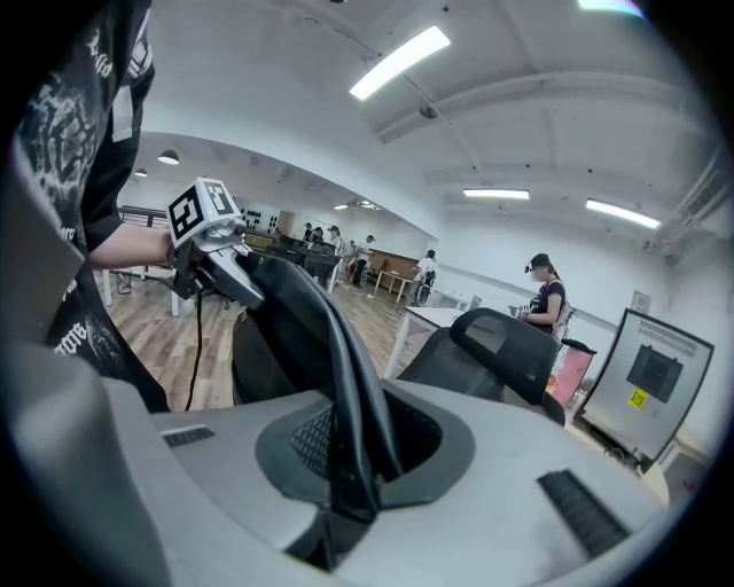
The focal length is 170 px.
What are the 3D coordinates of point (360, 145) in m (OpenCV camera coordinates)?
(-0.134, -2.671, 2.702)

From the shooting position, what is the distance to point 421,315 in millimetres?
1348

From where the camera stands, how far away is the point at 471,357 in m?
0.49

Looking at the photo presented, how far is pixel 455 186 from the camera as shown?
11.364ft

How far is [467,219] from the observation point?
4090mm

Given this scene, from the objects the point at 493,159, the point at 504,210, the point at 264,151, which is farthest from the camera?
the point at 504,210

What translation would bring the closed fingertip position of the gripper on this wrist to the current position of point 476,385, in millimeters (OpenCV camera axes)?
(330, 241, 315)

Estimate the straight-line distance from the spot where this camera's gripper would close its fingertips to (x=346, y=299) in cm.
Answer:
379.7

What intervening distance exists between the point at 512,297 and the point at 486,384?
13.021ft

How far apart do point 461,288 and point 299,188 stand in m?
5.45

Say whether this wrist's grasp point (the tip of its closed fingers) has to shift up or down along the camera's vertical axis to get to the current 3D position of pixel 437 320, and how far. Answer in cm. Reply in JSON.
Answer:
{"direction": "down", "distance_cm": 21.5}

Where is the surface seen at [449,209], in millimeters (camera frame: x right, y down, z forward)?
(2355, -2260, 4491)

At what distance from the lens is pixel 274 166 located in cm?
420.0

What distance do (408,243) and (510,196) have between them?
3279 millimetres

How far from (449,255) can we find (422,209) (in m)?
1.46

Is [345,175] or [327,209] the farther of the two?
[327,209]

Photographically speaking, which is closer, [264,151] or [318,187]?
[264,151]

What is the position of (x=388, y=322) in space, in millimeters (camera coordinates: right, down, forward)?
(387, 679, 3216)

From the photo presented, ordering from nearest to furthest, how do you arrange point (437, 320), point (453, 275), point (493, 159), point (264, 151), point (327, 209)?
point (437, 320), point (264, 151), point (493, 159), point (453, 275), point (327, 209)

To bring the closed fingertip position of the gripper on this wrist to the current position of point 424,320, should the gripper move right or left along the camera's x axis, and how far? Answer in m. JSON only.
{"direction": "right", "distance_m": 0.459}

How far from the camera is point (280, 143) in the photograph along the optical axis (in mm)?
2049

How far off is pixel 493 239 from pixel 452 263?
1225 mm

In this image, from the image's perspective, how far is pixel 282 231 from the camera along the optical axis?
4.90 m

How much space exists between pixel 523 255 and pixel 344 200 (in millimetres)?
5006

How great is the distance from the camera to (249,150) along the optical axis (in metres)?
1.88

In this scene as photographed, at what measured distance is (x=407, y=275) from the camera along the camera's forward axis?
520.6 cm

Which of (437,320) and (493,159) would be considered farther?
(493,159)
